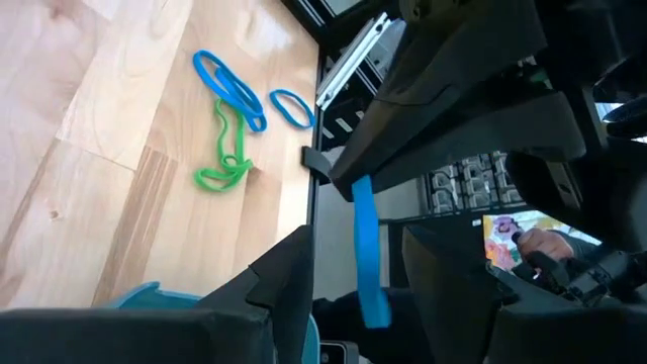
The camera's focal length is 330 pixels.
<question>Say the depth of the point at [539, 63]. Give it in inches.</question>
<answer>Around 4.4 in.</answer>
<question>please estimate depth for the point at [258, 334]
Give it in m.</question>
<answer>Maybe 0.050 m.</answer>
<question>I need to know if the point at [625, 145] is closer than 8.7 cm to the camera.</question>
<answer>No</answer>
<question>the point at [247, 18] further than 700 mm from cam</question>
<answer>No</answer>
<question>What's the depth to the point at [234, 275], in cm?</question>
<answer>I'd estimate 26.7 cm.</answer>
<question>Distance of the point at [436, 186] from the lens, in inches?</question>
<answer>Around 130.9 in.</answer>
